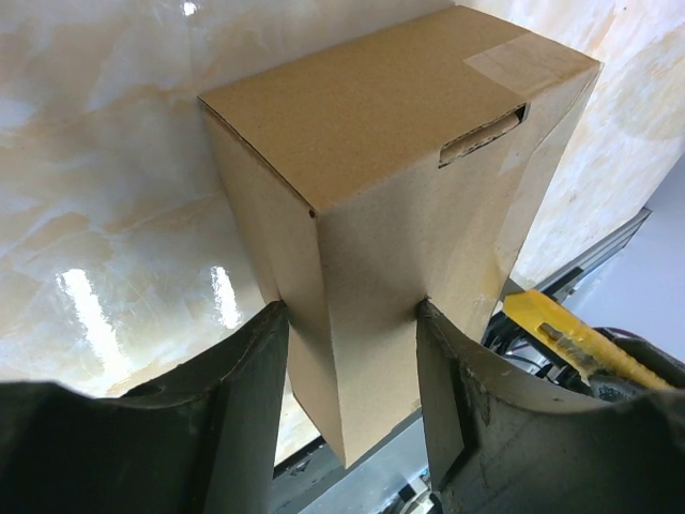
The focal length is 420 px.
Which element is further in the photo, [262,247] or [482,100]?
[262,247]

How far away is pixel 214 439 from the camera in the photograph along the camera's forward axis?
68 millimetres

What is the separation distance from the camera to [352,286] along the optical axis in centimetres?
9.8

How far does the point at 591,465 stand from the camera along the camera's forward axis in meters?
0.043

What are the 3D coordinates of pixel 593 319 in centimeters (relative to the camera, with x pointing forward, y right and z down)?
(82.9, 49.1, 12.4)

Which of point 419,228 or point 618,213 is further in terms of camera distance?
point 618,213

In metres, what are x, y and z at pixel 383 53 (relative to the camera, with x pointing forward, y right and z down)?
(0.110, 0.009, -0.054)

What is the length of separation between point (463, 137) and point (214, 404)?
0.239 ft

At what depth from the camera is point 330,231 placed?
0.261 ft

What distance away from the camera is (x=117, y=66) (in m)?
0.085

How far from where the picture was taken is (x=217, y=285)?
14.6cm

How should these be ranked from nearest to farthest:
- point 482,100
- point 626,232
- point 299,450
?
point 482,100
point 299,450
point 626,232

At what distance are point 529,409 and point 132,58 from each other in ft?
0.318

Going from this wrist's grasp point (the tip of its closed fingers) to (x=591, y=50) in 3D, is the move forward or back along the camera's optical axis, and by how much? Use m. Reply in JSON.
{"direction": "forward", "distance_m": 0.060}

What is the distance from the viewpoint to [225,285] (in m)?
0.148

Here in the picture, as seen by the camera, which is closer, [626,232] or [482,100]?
[482,100]

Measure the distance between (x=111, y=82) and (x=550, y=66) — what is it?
10.3 centimetres

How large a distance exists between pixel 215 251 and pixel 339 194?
2.80 inches

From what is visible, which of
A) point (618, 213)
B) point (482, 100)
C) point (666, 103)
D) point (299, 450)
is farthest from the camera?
point (618, 213)

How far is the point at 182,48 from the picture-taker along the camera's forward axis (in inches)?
3.57

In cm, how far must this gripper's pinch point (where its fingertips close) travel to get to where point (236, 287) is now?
4.2

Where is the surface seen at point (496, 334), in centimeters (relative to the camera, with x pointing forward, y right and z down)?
(46.8, 16.6, 8.6)

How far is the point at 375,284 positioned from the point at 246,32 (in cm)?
6.7

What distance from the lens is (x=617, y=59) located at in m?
0.235

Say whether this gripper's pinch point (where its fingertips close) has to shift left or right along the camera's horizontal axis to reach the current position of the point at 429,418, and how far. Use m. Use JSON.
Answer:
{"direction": "right", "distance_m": 0.021}

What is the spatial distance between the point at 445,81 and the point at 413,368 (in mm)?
117

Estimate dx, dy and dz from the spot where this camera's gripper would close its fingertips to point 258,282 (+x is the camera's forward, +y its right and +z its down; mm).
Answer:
(6, -34, -10)
